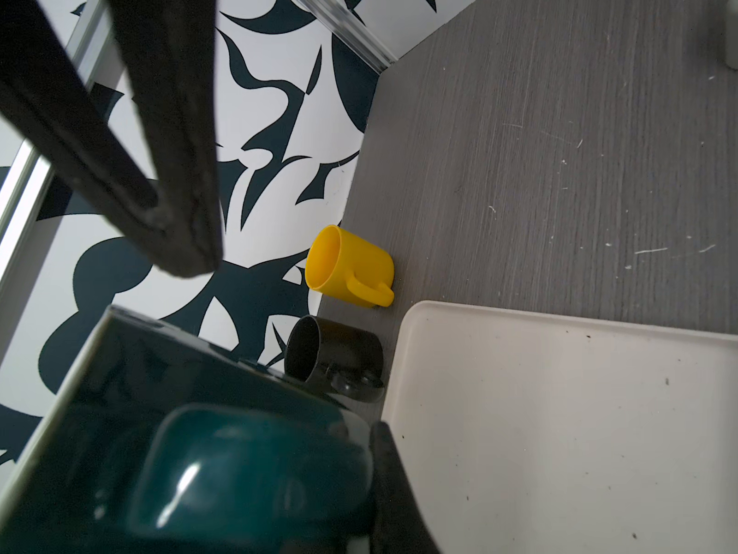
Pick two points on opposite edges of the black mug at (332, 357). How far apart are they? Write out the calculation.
Actual size ≈ 12.5 cm
Edge pixels: (286, 345), (381, 371)
Size in the image = sqrt((381 - 286)^2 + (371 - 345)^2) = 98 px
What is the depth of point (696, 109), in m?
0.221
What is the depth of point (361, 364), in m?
0.368
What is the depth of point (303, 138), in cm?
59.1
